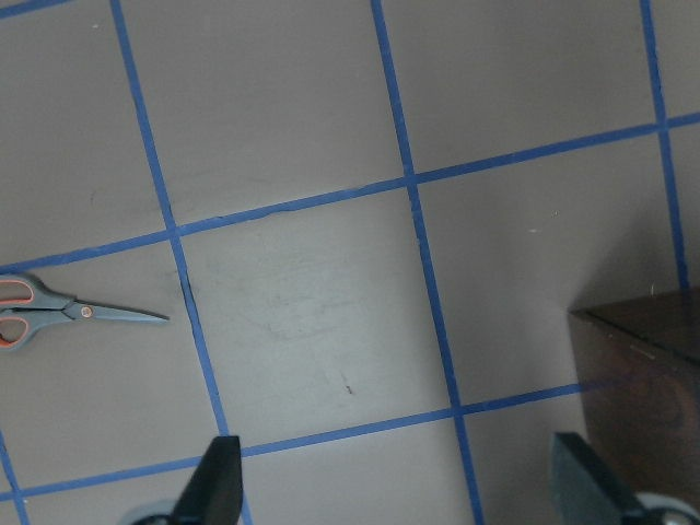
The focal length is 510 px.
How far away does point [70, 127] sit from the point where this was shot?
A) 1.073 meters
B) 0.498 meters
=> B)
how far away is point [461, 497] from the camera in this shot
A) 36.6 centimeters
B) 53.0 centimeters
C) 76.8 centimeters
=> B)
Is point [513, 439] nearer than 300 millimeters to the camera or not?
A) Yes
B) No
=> B)
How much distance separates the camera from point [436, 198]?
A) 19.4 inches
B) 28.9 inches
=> A)
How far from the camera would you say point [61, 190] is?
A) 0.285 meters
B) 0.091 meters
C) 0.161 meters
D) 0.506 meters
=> D)
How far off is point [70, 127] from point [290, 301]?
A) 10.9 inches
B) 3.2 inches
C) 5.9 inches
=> A)
